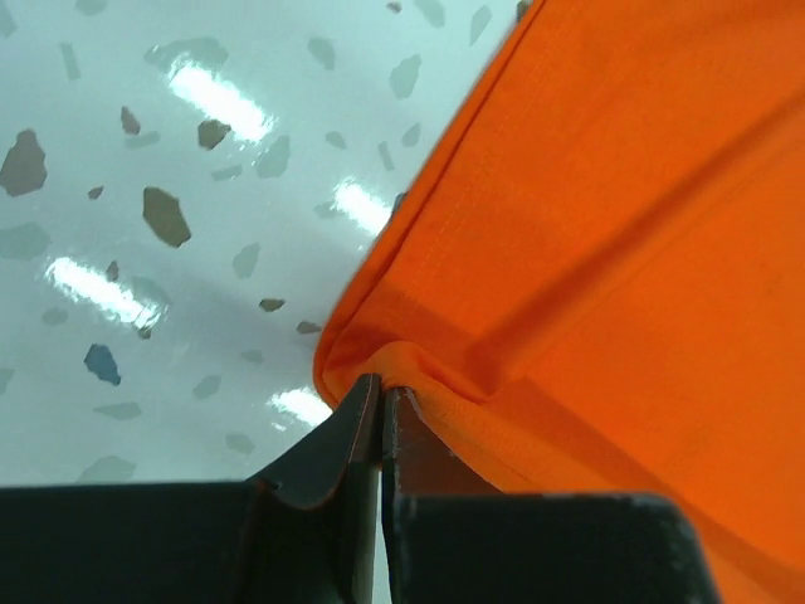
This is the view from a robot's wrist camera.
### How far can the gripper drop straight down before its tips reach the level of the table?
49 mm.

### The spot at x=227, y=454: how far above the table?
0 mm.

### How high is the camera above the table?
186 mm.

